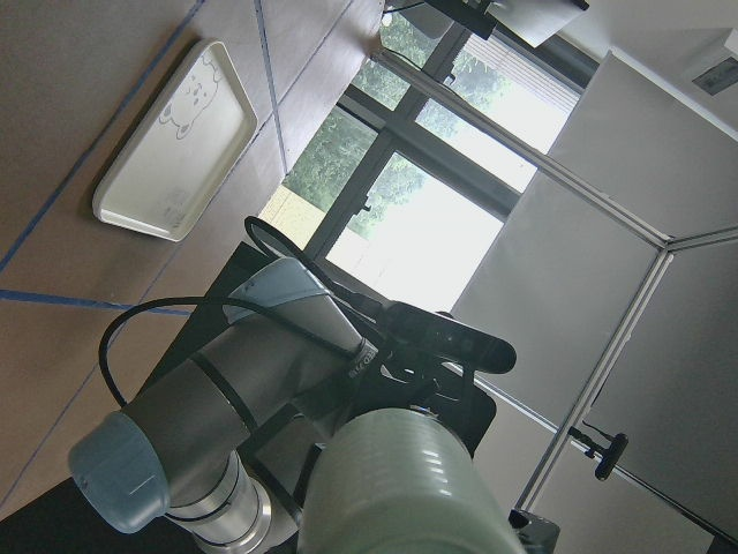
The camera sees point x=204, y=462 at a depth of 39.5 cm.
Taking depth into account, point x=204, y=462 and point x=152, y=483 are 3.7 cm apart.
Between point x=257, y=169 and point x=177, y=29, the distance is 55.0 cm.
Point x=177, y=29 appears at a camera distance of 49.0 cm.
